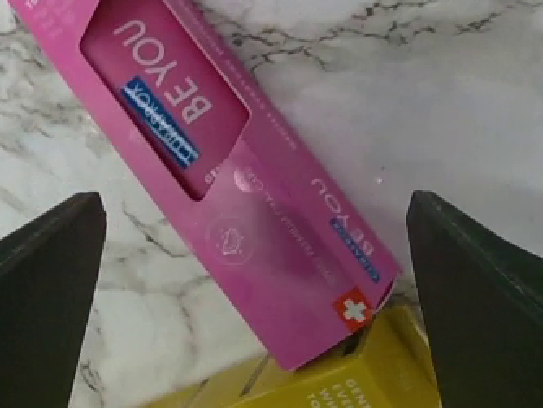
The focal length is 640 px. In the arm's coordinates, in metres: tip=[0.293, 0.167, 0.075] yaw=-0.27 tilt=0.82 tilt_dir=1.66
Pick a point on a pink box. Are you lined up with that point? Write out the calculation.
Pink box: at (291, 252)
Where the gripper would land if lowered straight down: (310, 172)
Error right in the picture ≈ -0.001 m
Error up in the picture ≈ -0.021 m
Picture right, in the arm's axes = (cos(yaw), sin(yaw)) = (cos(-0.27), sin(-0.27)) = (0.964, -0.267)
Picture up, in the arm's axes = (-sin(yaw), cos(yaw)) = (0.267, 0.964)
Move = error right × picture right + error up × picture up = -0.001 × (0.964, -0.267) + (-0.021) × (0.267, 0.964) = (-0.007, -0.020) m
Target = tip + move = (0.293, 0.167) + (-0.007, -0.020) = (0.286, 0.147) m
Length of the move = √((-0.007)² + (-0.020)²) = 0.021 m
Lined up (within 0.02 m)? 0.021 ≥ 0.02, so no
